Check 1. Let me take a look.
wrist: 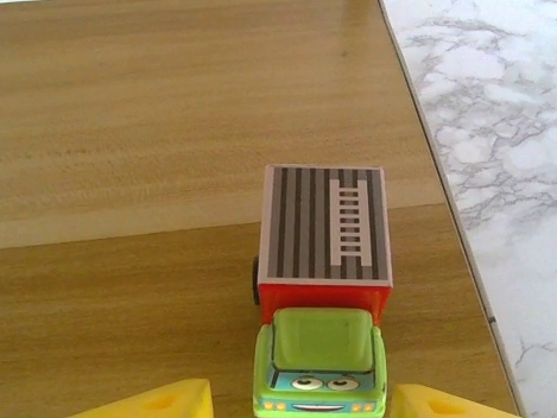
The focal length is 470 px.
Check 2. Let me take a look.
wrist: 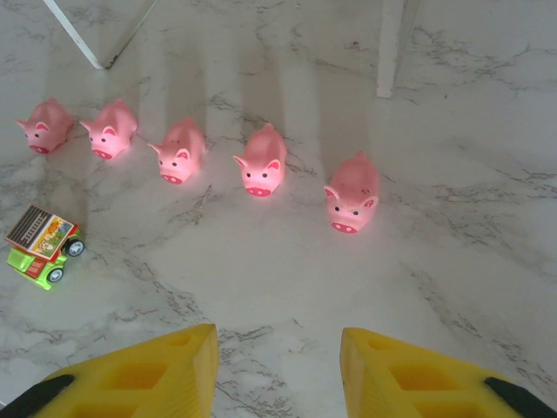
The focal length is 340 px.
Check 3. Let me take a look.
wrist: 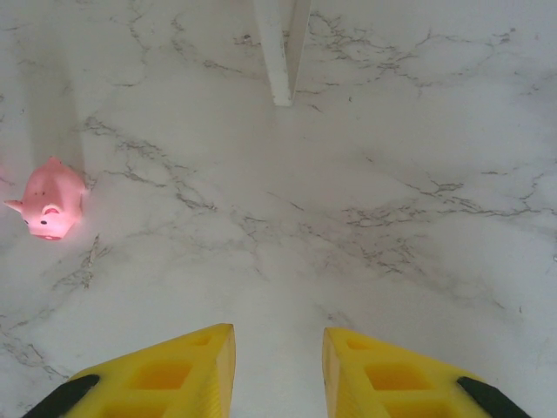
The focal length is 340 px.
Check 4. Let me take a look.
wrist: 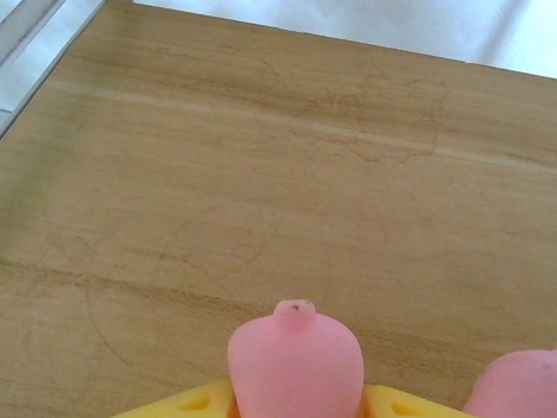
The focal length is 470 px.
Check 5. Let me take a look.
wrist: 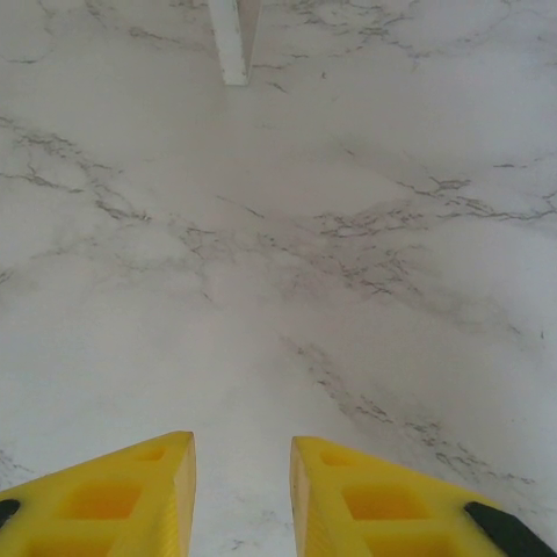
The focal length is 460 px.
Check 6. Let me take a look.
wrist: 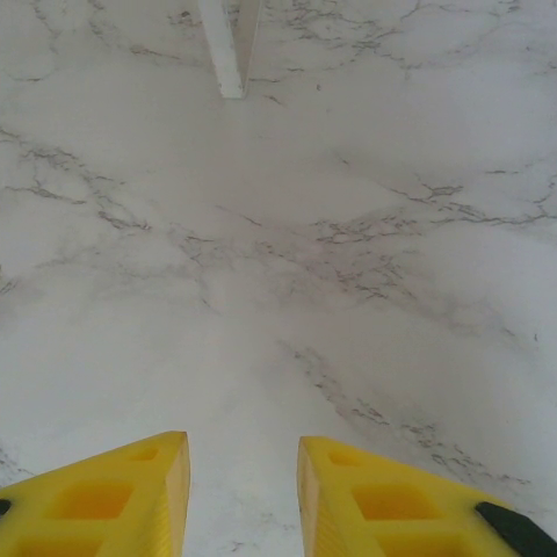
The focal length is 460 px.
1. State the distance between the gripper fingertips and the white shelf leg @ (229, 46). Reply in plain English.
Around 7.1 in to the white shelf leg @ (229, 46).
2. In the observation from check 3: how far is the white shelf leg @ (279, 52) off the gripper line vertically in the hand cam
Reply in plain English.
About 2.9 in up.
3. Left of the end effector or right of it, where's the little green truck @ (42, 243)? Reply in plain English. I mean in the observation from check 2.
For the little green truck @ (42, 243), it's left.
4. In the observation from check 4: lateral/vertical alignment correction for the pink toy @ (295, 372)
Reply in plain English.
Move 0.1 in to the left and 0.5 in up.
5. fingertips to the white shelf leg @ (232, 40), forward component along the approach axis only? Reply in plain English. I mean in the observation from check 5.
Around 6.3 in forward.
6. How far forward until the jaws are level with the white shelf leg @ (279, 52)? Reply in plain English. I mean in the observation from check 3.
5.1 in in the pointing direction.
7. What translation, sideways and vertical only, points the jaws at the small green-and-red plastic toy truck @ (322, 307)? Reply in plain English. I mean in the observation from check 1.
Adjust 0.1 in to the right and 0.7 in up.
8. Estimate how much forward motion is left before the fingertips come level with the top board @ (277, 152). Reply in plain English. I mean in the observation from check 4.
3.2 in.
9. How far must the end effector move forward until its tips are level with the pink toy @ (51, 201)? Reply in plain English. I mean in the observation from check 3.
Close to 4.5 in.
